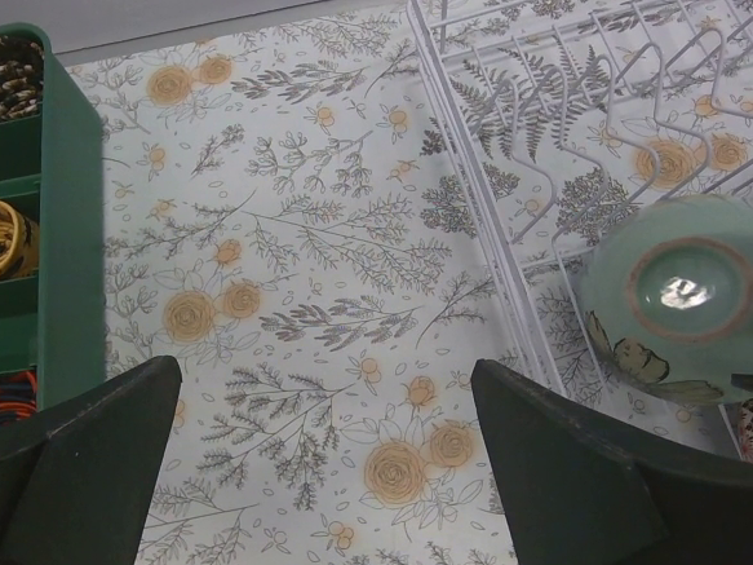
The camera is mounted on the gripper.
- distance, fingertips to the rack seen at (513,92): 32.8 cm
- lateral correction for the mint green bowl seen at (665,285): right
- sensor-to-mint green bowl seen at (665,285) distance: 25.0 cm
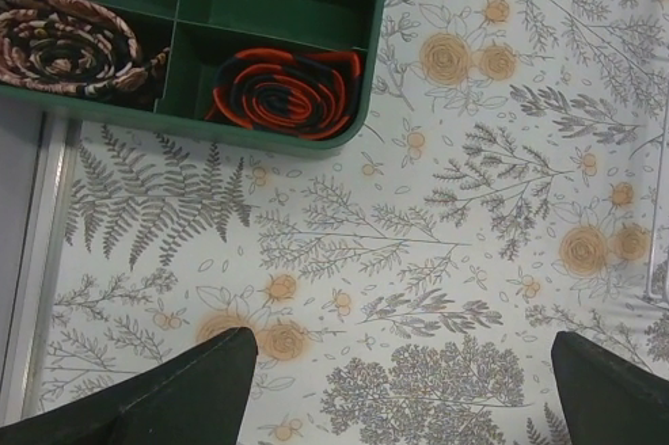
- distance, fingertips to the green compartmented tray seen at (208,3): 32.4 cm
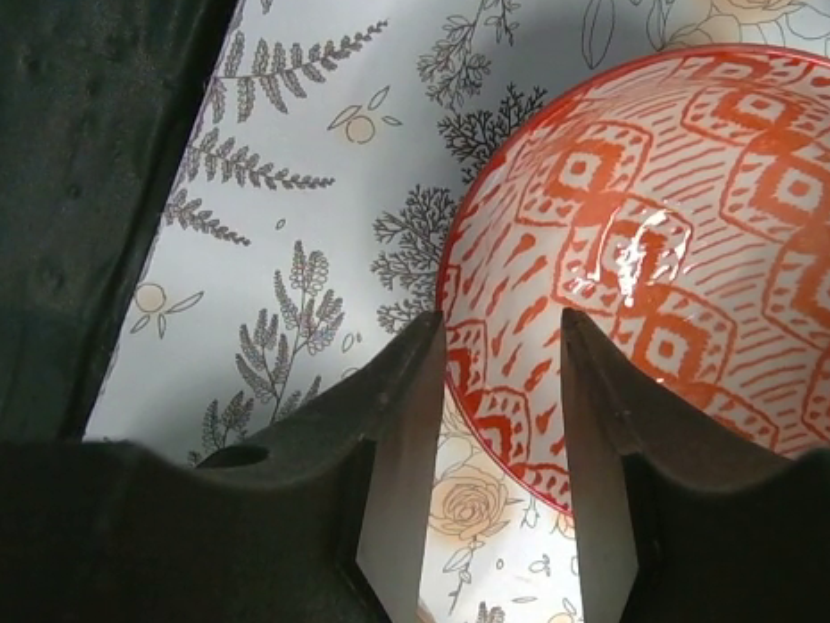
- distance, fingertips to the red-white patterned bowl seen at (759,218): 8.2 cm
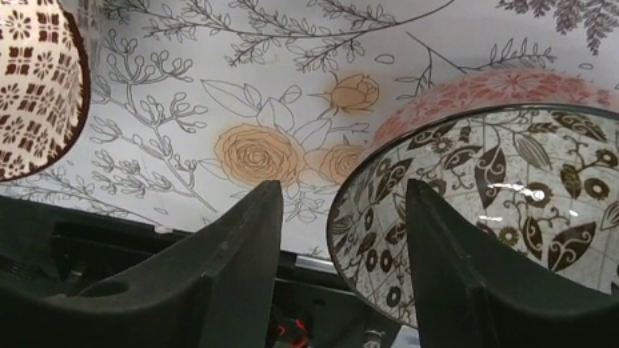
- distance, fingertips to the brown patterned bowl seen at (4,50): 12.9 cm
